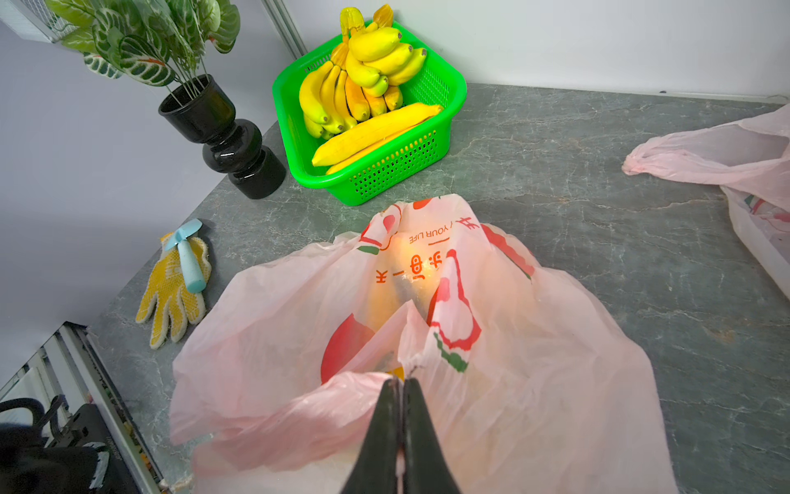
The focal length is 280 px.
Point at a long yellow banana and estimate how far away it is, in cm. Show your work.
Position in the image: (374, 129)
Edge pixels: (312, 161), (426, 105)
Apparent span = sqrt((426 - 312)**2 + (161 - 105)**2) = 127 px
Actual span ~ 18.2 cm
Distance from the camera = focal length * actual span / apparent span = 280 * 18.2 / 127 = 40.1 cm
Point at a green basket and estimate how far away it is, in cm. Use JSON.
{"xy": [437, 86], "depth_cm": 42.8}
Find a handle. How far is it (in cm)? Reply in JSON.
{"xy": [190, 268], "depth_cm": 44.3}
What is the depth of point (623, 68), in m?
0.399
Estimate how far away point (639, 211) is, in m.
0.315
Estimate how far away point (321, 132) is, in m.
0.503
